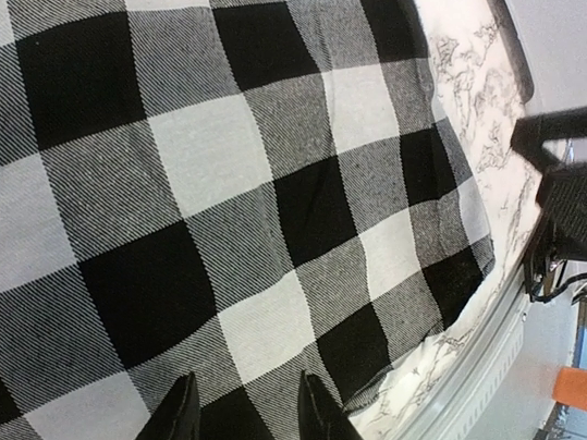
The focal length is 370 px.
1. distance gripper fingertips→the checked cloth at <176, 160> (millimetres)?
Approximately 80 mm.
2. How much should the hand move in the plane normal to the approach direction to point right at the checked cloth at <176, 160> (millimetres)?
25 mm left and 47 mm up.
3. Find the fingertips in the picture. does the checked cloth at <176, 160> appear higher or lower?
Higher.
